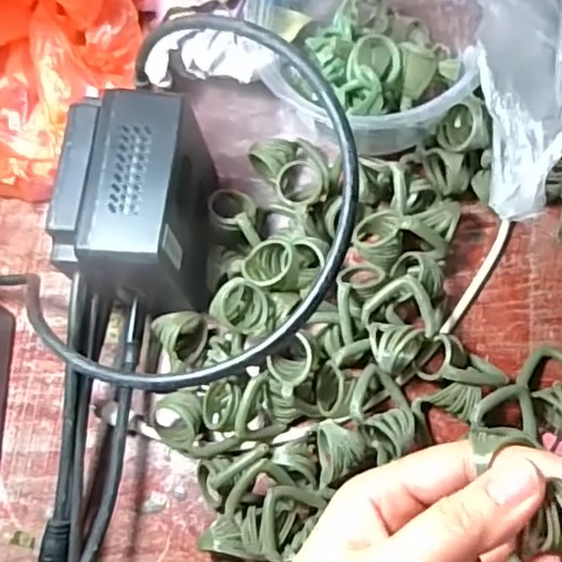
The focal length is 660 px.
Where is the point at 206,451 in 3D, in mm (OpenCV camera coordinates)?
(-33, 77, 293)

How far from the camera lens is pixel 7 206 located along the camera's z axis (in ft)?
1.22

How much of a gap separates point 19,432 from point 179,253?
4.98 inches

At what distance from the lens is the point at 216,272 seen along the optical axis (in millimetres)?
316

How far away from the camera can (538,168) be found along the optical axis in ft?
0.74

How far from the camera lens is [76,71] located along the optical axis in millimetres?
336

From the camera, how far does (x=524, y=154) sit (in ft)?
0.75

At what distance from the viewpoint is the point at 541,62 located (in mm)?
245

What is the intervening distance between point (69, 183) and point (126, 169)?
0.077 feet

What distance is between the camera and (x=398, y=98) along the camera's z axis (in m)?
0.33

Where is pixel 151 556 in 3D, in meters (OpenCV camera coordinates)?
(-0.059, 0.126, 0.293)

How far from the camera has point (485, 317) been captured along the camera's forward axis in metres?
0.31

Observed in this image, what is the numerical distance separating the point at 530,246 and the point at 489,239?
0.065ft

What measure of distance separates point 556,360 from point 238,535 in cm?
16.3

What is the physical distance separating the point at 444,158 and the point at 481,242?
0.04 meters

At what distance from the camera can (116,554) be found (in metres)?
0.30

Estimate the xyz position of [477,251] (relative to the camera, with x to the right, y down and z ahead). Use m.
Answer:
(0.097, -0.014, 0.322)

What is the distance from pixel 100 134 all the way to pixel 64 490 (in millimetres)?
150
